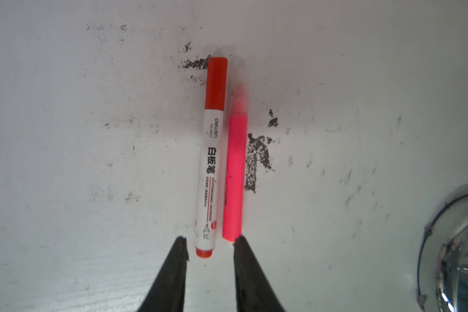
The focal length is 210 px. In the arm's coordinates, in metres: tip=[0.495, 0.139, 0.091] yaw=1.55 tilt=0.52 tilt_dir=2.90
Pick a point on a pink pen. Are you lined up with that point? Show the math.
Pink pen: at (234, 177)
Spot straight below the gripper: (197, 200)
Offset right in the image ≈ 0.029 m
Offset up in the image ≈ 0.018 m
Image right, in the arm's axes = (cos(yaw), sin(yaw)) = (cos(1.55), sin(1.55)) = (0.021, 1.000)
Image up, in the arm's axes = (-sin(yaw), cos(yaw)) = (-1.000, 0.021)
Move = offset right × image right + offset up × image up = 0.029 × (0.021, 1.000) + 0.018 × (-1.000, 0.021) = (-0.017, 0.029) m
Target = tip + move = (0.495, 0.139) + (-0.017, 0.029) = (0.478, 0.168) m
Distance to move = √((-0.017)² + 0.029²) = 0.034 m
Lined up (within 0.02 m)? 0.034 ≥ 0.02, so no
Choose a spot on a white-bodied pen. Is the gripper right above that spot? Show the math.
White-bodied pen: at (208, 177)
Spot straight below the gripper: (197, 200)
Offset right in the image ≈ 0.009 m
Offset up in the image ≈ 0.017 m
Image right, in the arm's axes = (cos(yaw), sin(yaw)) = (cos(1.55), sin(1.55)) = (0.021, 1.000)
Image up, in the arm's axes = (-sin(yaw), cos(yaw)) = (-1.000, 0.021)
Move = offset right × image right + offset up × image up = 0.009 × (0.021, 1.000) + 0.017 × (-1.000, 0.021) = (-0.017, 0.009) m
Target = tip + move = (0.495, 0.139) + (-0.017, 0.009) = (0.478, 0.148) m
Distance to move = √((-0.017)² + 0.009²) = 0.019 m
Lined up (within 0.02 m)? 0.019 < 0.02, so yes
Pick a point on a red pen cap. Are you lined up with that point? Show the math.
Red pen cap: at (217, 82)
Spot straight below the gripper: (197, 200)
Offset right in the image ≈ 0.014 m
Offset up in the image ≈ 0.086 m
Image right, in the arm's axes = (cos(yaw), sin(yaw)) = (cos(1.55), sin(1.55)) = (0.021, 1.000)
Image up, in the arm's axes = (-sin(yaw), cos(yaw)) = (-1.000, 0.021)
Move = offset right × image right + offset up × image up = 0.014 × (0.021, 1.000) + 0.086 × (-1.000, 0.021) = (-0.086, 0.016) m
Target = tip + move = (0.495, 0.139) + (-0.086, 0.016) = (0.409, 0.155) m
Distance to move = √((-0.086)² + 0.016²) = 0.087 m
Lined up (within 0.02 m)? 0.087 ≥ 0.02, so no
